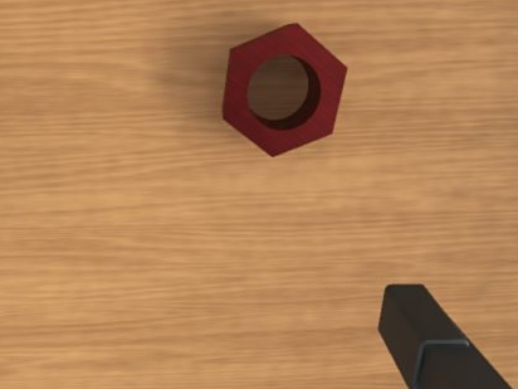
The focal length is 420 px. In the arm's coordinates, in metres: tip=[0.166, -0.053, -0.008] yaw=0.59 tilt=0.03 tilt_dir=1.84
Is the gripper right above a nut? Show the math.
Nut: at (313, 106)
Going straight down, the gripper lands at: (193, 188)
Gap right in the picture ~ 0.043 m
Gap up in the picture ~ 0.036 m
Picture right, in the arm's axes = (cos(yaw), sin(yaw)) = (cos(0.59), sin(0.59)) = (0.831, 0.556)
Picture up, in the arm's axes = (-sin(yaw), cos(yaw)) = (-0.556, 0.831)
Move = gap right * picture right + gap up * picture up = 0.043 * (0.831, 0.556) + 0.036 * (-0.556, 0.831) = (0.016, 0.054) m
Goal = tip + move = (0.166, -0.053) + (0.016, 0.054) = (0.182, 0.001) m
Distance to move = sqrt(0.016**2 + 0.054**2) = 0.056 m
Lined up (within 0.02 m)? 0.056 >= 0.02, so no
